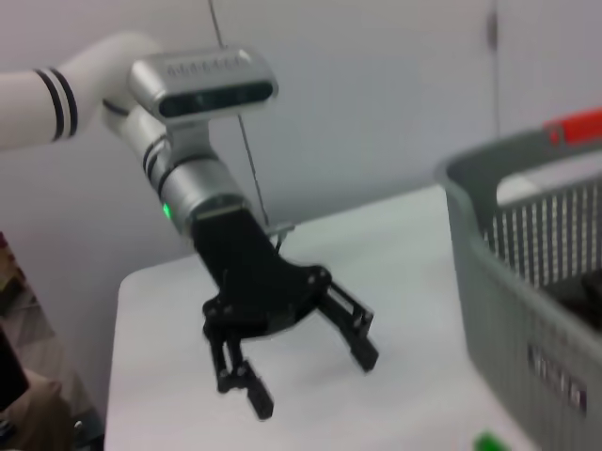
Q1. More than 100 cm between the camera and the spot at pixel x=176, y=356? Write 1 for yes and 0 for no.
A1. 0

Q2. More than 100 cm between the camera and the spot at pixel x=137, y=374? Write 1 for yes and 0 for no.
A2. 0

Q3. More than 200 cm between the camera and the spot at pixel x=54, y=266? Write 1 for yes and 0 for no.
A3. 0

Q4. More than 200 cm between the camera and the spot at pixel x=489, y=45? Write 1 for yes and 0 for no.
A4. 0

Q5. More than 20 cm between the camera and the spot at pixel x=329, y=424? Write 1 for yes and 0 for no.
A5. 1

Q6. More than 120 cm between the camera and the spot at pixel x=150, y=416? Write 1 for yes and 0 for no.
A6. 0

